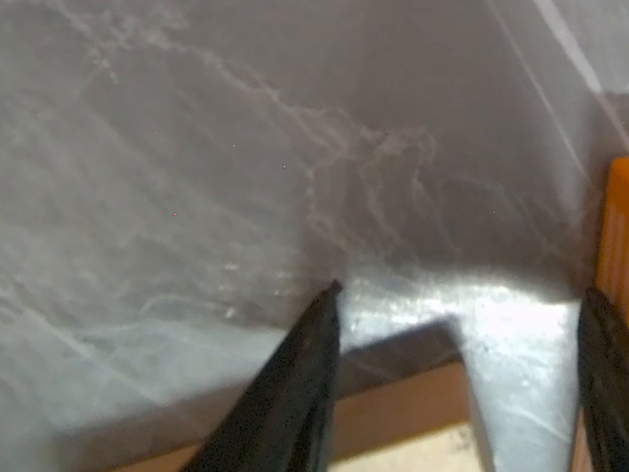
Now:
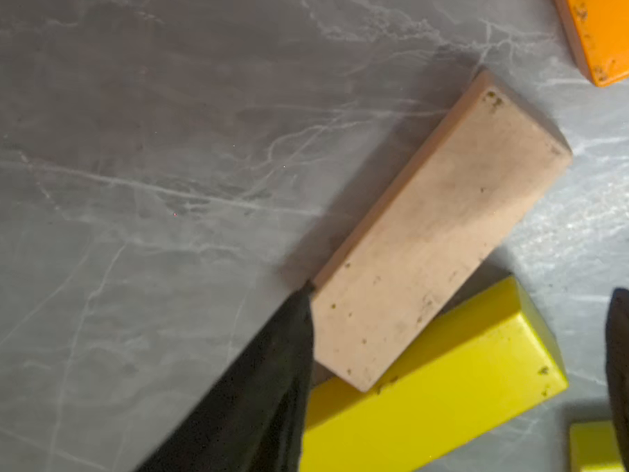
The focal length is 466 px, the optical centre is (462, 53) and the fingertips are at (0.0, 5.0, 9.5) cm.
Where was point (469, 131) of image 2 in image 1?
[414, 457]
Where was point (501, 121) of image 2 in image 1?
[454, 466]
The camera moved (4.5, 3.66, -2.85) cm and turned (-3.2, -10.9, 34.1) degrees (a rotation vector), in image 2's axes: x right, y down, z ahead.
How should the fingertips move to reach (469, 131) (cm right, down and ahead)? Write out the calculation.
In image 1: (414, 457)
Lens distortion: small
Without the rotation = (414, 457) rotated by (3.2, 10.9, -34.1) degrees = (726, 364)
Disparity in x = 726 - 469 = 257 px
Pixels from centre = 726 - 462 = 264 px
Depth = (focal length * move right - pixels from centre * move ahead) / disparity = (466 * 4.5 - 264 * (-2.85)) / 257 = (2097 - (-752.4)) / 257 = 2849.4 / 257 = 11.1 cm
Right of the camera ~ 0.2 cm
Down from the camera ~ 1.7 cm
From the fingertips = (right, down, depth) - fingertips = (0.2, 1.7, 11.1) - (0.0, 5.0, 9.5) = (0.2, -3.3, 1.6) cm
Between the fingers? no
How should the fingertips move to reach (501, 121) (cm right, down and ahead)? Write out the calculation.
In image 1: (454, 466)
Lens distortion: small
Without the rotation = (454, 466) rotated by (3.2, 10.9, -34.1) degrees = (769, 355)
Disparity in x = 769 - 501 = 268 px
Pixels from centre = 769 - 462 = 307 px
Depth = (focal length * move right - pixels from centre * move ahead) / disparity = (466 * 4.5 - 307 * (-2.85)) / 268 = (2097 - (-874.95)) / 268 = 2971.95 / 268 = 11.1 cm
Right of the camera = (x - centre x) * depth / focal length = (501 - 462) * 11.1 / 466 = 0.9 cm
Down from the camera = (y - centre y) * depth / focal length = (121 - 53) * 11.1 / 466 = 1.6 cm
From the fingertips = (right, down, depth) - fingertips = (0.9, 1.6, 11.1) - (0.0, 5.0, 9.5) = (0.9, -3.4, 1.6) cm
Between the fingers? no
